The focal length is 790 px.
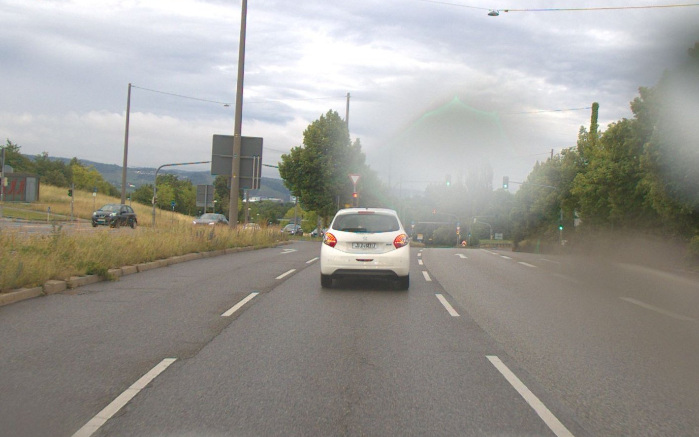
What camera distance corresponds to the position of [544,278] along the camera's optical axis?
17.8 metres

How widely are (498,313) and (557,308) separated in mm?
1232

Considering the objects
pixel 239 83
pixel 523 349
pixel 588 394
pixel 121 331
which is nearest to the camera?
pixel 588 394

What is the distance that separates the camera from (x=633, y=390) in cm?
655

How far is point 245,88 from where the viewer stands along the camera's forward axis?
1436 inches

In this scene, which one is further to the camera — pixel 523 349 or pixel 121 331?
pixel 121 331

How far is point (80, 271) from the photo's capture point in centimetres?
1486

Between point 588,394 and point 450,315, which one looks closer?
point 588,394

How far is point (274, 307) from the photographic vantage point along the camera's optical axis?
1153 cm

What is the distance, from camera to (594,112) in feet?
209

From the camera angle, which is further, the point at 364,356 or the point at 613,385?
the point at 364,356

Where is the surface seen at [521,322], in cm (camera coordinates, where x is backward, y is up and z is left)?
(-1048, -130, -227)

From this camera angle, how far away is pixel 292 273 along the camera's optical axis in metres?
17.4

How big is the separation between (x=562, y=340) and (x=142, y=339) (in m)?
4.69

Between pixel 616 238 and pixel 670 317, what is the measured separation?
3368 cm

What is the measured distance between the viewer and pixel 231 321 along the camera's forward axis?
10033mm

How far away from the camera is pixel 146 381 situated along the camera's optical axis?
668 cm

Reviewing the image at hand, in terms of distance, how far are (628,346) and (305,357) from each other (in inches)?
142

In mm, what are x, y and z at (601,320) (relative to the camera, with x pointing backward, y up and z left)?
(-10762, -1324, -3419)

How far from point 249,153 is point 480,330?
92.6ft

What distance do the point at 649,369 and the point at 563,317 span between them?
11.8ft

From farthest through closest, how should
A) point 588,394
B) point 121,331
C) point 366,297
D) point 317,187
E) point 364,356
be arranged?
point 317,187
point 366,297
point 121,331
point 364,356
point 588,394

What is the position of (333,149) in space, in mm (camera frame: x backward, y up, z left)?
(-62369, 5158, 1288)
